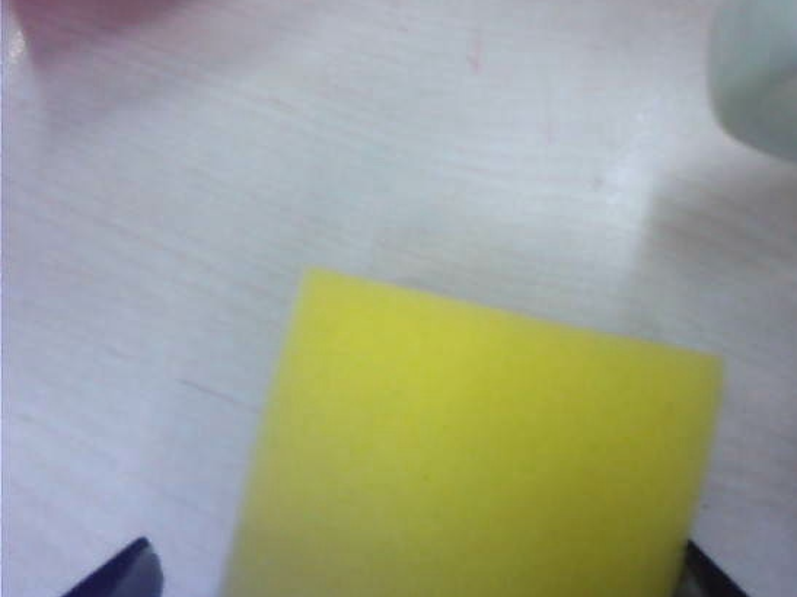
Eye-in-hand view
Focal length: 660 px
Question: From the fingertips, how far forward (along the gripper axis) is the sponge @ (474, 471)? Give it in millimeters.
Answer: 12 millimeters forward.

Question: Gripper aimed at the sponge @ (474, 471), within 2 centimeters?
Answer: yes

